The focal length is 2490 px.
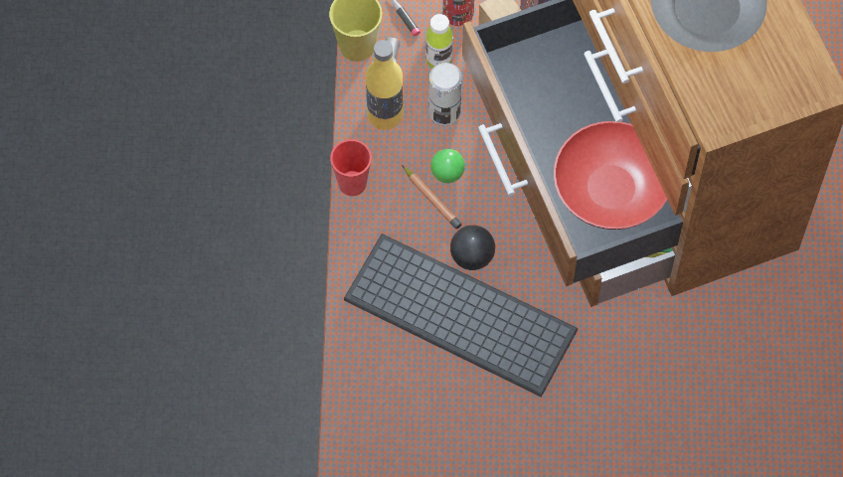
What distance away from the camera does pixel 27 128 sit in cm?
511.1

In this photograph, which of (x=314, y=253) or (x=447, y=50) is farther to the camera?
(x=314, y=253)

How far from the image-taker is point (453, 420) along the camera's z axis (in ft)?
12.941

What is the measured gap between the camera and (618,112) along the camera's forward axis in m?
3.792

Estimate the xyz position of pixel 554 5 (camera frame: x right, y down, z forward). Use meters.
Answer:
(0.213, -0.374, 3.987)

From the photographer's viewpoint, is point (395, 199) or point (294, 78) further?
point (294, 78)

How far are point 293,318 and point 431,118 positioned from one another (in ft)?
2.981

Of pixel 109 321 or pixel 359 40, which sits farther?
pixel 109 321

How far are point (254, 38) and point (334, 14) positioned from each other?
1.076 metres

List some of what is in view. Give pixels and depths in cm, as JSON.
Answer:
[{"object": "marker", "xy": [407, 19], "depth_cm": 422.3}, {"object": "bottle", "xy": [384, 88], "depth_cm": 402.3}]

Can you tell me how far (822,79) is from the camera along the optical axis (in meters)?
3.593

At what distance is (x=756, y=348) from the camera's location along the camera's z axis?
399.5 cm

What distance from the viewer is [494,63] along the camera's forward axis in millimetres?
4038

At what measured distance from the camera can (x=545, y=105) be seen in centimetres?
400.6

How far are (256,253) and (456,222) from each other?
3.306 ft

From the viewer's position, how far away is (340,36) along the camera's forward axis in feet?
13.522

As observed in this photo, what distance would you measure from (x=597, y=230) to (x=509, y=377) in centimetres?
27.5

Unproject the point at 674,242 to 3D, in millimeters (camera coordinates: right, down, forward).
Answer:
(396, 7, 3895)
